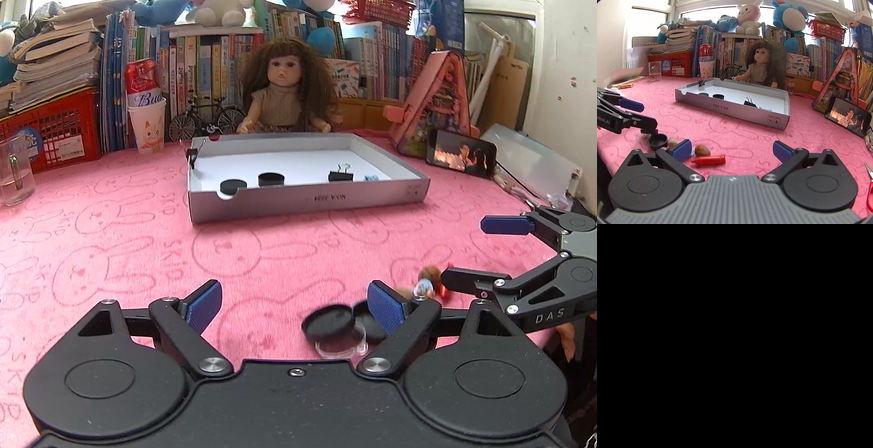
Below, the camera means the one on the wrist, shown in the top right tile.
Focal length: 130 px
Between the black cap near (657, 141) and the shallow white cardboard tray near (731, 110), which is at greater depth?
the shallow white cardboard tray
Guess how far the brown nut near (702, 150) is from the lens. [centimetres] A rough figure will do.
17 centimetres
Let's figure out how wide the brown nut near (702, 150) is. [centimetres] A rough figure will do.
2 centimetres
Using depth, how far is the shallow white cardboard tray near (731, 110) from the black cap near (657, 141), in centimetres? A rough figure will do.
17 centimetres
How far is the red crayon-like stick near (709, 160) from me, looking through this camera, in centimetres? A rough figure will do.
16 centimetres
